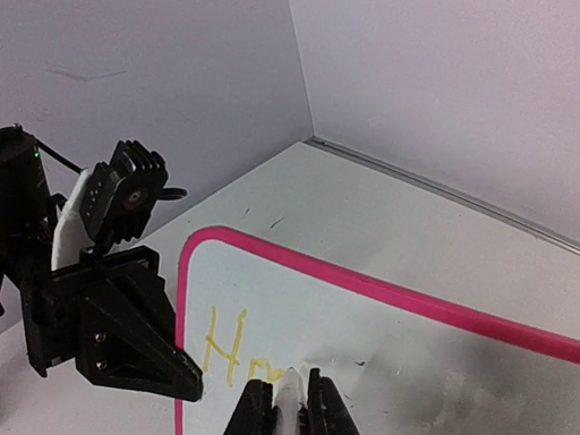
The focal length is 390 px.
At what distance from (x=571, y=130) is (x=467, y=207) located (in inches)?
7.37

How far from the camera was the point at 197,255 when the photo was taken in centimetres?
17.0

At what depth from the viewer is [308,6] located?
0.601 m

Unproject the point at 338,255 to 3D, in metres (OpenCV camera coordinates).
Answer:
(0.062, 0.049, 0.498)

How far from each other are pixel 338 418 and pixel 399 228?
46.0cm

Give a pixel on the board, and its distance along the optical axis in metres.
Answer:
[409,313], 0.120 metres

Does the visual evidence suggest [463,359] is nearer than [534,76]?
Yes

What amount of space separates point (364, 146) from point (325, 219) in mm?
210

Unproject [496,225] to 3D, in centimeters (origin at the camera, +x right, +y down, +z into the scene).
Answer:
(27.7, 1.4, 47.5)

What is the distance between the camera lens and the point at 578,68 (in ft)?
1.086

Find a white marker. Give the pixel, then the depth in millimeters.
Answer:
(290, 408), 82 millimeters

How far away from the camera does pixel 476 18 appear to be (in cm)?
39.9

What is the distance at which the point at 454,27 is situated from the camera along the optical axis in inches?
16.93

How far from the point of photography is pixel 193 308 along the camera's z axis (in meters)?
0.177

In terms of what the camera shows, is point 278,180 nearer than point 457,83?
No

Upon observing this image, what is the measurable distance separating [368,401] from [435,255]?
1.198ft

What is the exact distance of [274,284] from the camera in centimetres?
14.9

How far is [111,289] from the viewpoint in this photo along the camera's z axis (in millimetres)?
197

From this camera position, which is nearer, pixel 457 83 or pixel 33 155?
pixel 33 155
